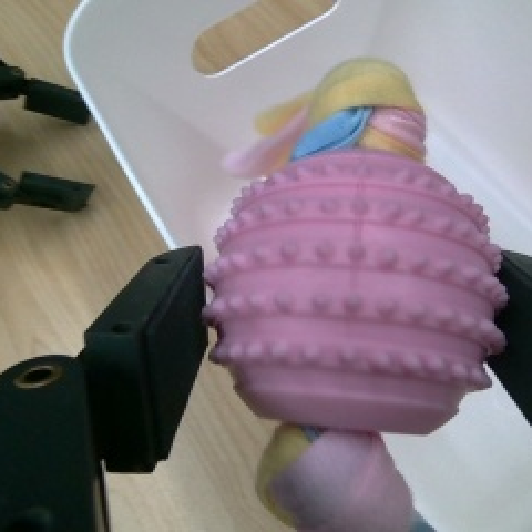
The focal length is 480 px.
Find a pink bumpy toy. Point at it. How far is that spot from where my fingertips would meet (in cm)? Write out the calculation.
Where the fingertips would meet: pixel (342, 302), depth ≈ 11.2 cm
Pink bumpy toy: pixel (360, 300), depth ≈ 7.4 cm
Ahead = object depth - fingertip depth = 7.4 - 11.2 = -3.8 cm
Right of the fingertips ≈ 0.0 cm
Down from the fingertips ≈ -0.3 cm
Total distance = sqrt(ahead^2 + right^2 + down^2) = sqrt((-3.8)^2 + 0.0^2 + (-0.3)^2) = 3.8 cm
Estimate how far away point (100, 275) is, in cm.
28.9
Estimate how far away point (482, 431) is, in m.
0.234
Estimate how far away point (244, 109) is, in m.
0.248
